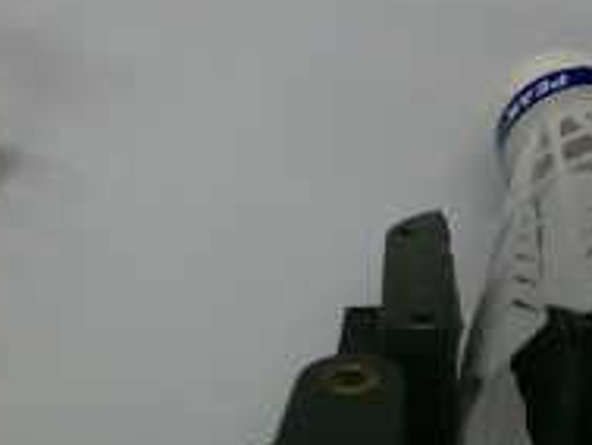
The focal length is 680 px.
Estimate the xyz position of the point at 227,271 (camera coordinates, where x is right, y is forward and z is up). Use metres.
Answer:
(-0.013, 0.139, -0.010)

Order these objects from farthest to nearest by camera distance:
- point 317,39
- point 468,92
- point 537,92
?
point 317,39, point 468,92, point 537,92

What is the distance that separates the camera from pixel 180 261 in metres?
0.143

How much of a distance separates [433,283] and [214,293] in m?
0.068

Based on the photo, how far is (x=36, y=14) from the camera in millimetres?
197

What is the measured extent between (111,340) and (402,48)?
0.291ft

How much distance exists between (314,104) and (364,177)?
0.024 meters

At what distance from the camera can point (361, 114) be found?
0.150 m

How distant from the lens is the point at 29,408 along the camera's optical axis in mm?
136

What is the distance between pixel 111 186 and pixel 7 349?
3.9 cm

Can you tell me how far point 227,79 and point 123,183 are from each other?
0.111ft

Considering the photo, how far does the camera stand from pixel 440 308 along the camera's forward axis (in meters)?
0.072

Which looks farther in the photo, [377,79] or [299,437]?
[377,79]

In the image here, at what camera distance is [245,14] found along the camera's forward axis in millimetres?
177

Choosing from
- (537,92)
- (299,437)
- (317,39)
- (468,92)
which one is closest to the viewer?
(299,437)

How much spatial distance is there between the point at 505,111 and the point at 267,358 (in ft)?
0.201

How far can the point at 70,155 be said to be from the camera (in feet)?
0.547

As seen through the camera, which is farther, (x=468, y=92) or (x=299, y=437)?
(x=468, y=92)

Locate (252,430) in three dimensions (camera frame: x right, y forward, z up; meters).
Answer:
(-0.007, 0.121, -0.036)

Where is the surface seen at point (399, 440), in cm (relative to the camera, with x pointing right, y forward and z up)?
(0.9, 5.9, -1.9)

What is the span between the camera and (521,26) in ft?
0.496

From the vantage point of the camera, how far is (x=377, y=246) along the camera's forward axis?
0.435 feet
